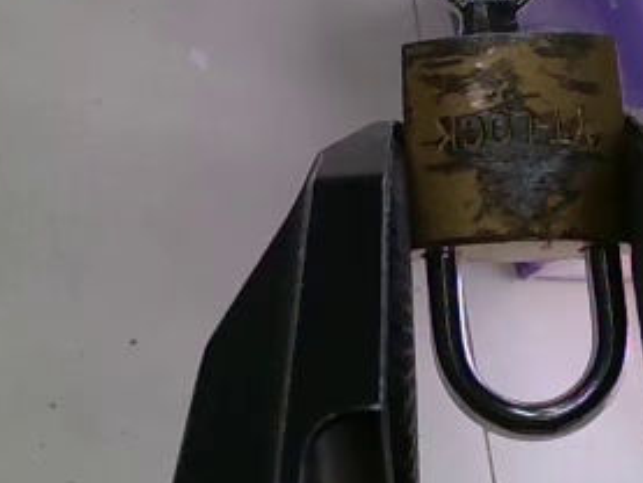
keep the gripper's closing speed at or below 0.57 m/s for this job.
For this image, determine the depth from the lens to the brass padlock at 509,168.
The brass padlock at 509,168 lies at roughly 9 cm from the camera.
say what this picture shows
a worn brass padlock with its shackle pointing down, between the black jaws of a gripper.
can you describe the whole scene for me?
a scuffed brass-coloured padlock sits between black gripper jaws on the right side, with its shiny shackle hanging toward the bottom. behind it is a pale surface with a few dark specks and a thin seam line. there's also something purple in the top right corner.
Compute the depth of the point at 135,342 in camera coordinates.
Looking through the camera, the point at 135,342 is about 22 cm away.
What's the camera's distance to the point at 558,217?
The z-distance from the camera to the point at 558,217 is 9 cm.
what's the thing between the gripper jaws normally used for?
locking things shut
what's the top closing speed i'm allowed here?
0.57 m/s
